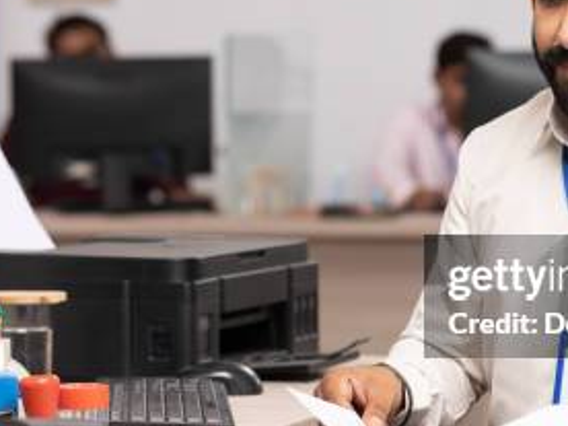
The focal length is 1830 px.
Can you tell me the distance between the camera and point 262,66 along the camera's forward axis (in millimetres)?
5830

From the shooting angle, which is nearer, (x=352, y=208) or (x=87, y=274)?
(x=87, y=274)

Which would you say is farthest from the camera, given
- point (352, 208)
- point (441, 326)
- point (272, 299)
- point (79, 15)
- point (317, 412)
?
point (79, 15)

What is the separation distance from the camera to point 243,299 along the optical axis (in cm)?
242

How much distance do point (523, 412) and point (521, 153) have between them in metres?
0.30

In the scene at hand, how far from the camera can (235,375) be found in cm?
226

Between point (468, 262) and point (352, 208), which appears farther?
point (352, 208)

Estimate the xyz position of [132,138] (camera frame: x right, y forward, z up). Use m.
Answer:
(-0.42, 5.05, 0.20)

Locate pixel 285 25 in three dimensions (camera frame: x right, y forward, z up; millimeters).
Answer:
(4, 6581, 676)

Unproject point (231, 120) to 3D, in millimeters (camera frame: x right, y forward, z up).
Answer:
(-163, 5665, 287)

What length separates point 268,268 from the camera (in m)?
2.50

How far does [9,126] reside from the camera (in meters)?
5.05

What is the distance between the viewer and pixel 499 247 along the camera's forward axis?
2.12 metres

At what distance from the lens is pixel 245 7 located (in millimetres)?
6651

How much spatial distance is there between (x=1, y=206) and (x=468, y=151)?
0.67 meters

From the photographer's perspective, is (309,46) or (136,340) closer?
(136,340)

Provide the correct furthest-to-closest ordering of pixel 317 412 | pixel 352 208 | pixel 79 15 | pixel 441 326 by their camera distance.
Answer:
1. pixel 79 15
2. pixel 352 208
3. pixel 441 326
4. pixel 317 412

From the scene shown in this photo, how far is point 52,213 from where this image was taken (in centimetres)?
523

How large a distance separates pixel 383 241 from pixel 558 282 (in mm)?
2797

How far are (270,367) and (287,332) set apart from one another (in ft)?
0.63

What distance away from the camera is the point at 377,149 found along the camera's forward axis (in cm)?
653

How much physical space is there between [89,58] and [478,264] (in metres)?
3.05

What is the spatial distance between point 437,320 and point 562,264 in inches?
6.7
